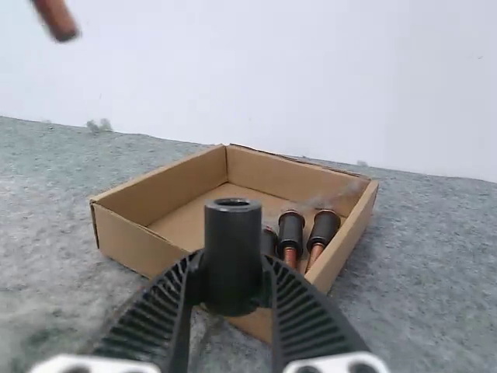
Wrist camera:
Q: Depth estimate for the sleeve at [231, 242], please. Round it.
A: Around 11 cm.
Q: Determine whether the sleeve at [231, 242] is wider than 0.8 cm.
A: Yes.
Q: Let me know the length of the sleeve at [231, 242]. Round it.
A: Around 4 cm.
